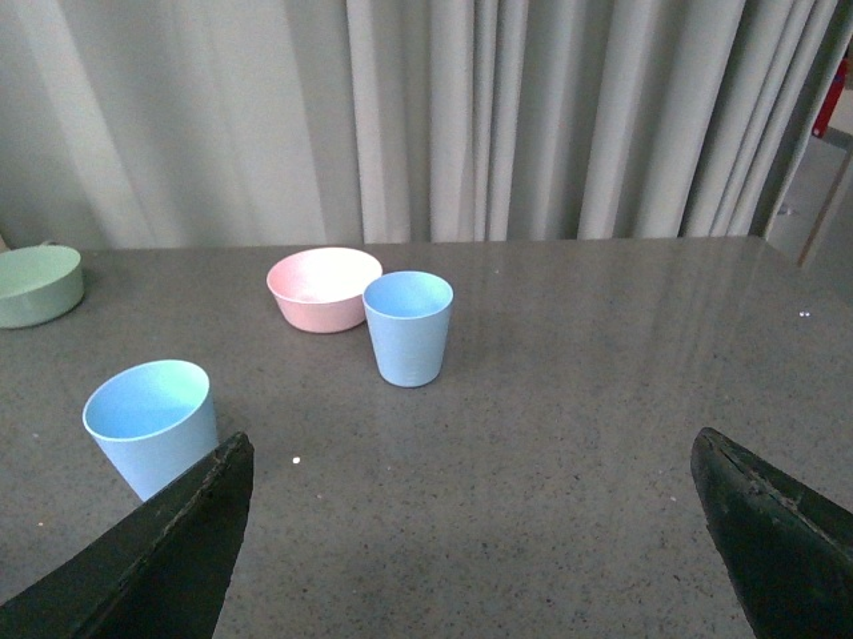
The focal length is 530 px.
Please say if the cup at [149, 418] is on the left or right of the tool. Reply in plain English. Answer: Horizontally, the cup at [149, 418] is offset from the gripper to the left.
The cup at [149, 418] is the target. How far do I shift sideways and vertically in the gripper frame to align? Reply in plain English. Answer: Aligning the claw with the cup at [149, 418] in the tool frame takes 21.0 centimetres to the left and 18.0 centimetres down.
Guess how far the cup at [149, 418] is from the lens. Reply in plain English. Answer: The distance from the camera to the cup at [149, 418] comes out to 38.2 centimetres.
